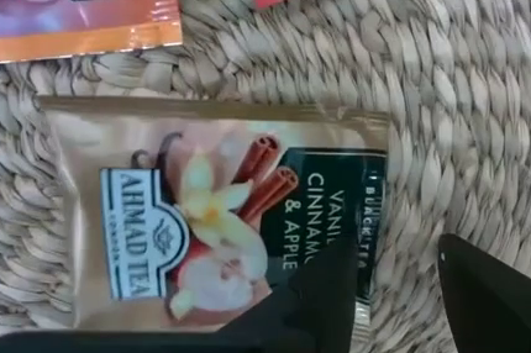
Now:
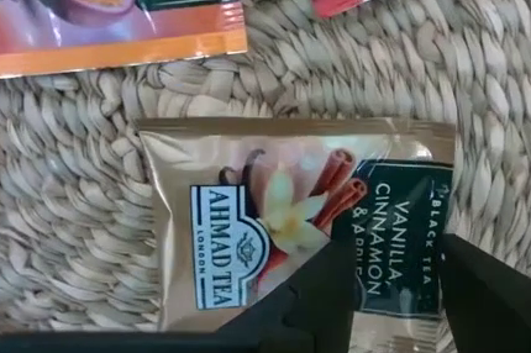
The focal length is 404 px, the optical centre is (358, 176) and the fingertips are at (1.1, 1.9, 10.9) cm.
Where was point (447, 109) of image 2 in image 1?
[394, 101]
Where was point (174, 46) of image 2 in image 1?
[107, 37]
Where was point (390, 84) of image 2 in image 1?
[335, 76]
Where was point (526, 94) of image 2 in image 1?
[474, 85]
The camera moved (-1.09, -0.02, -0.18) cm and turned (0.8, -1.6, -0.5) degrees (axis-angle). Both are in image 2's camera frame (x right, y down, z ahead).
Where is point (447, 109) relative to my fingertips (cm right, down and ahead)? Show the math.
Same point in image 1: (394, 101)
Lens distortion: small
Without the rotation = (394, 101) rotated by (-0.8, 1.6, 0.5) degrees = (406, 107)
Parallax in x = 406 − 447 = -41 px
Pixels from centre = 406 − 358 = 48 px
Depth = (focal length × move right − pixels from centre × move ahead) ÷ parallax = (404 × (-1.09) − 48 × (-0.18)) ÷ (-41) = (-440.36 − (-8.64)) ÷ (-41) = -431.72 ÷ (-41) = 10.5 cm
Right of the camera = (x − centre x) × depth ÷ focal length = (447 − 358) × 10.5 ÷ 404 = 2.3 cm
Down from the camera = (y − centre y) × depth ÷ focal length = (109 − 176) × 10.5 ÷ 404 = -1.7 cm
Offset = (right, down, depth) − fingertips = (2.3, -1.7, 10.5) − (1.1, 1.9, 10.9) = (1.2, -3.6, -0.4) cm
If I closed now, would that point be between the fingertips? no
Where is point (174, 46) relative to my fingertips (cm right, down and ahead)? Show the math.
Same point in image 1: (107, 37)
Lens distortion: small
Without the rotation = (107, 37) rotated by (-0.8, 1.6, 0.5) degrees = (125, 43)
Parallax in x = 125 − 174 = -49 px
Pixels from centre = 125 − 358 = -233 px
Depth = (focal length × move right − pixels from centre × move ahead) ÷ parallax = (404 × (-1.09) − (-233) × (-0.18)) ÷ (-49) = (-440.36 − 41.94) ÷ (-49) = -482.3 ÷ (-49) = 9.8 cm
Right of the camera = (x − centre x) × depth ÷ focal length = (174 − 358) × 9.8 ÷ 404 = -4.5 cm
Down from the camera = (y − centre y) × depth ÷ focal length = (46 − 176) × 9.8 ÷ 404 = -3.2 cm
Offset = (right, down, depth) − fingertips = (-4.5, -3.2, 9.8) − (1.1, 1.9, 10.9) = (-5.6, -5.1, -1.1) cm
If I closed now, would that point be between the fingertips? no
